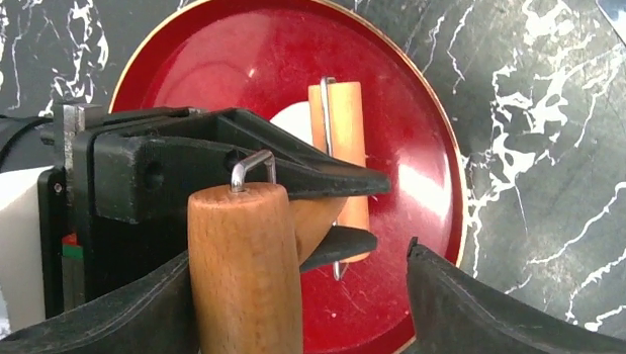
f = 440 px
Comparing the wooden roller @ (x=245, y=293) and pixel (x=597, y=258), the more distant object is pixel (x=597, y=258).
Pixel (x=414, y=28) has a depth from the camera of 28.7 cm.
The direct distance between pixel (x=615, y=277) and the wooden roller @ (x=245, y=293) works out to 26.7 cm.
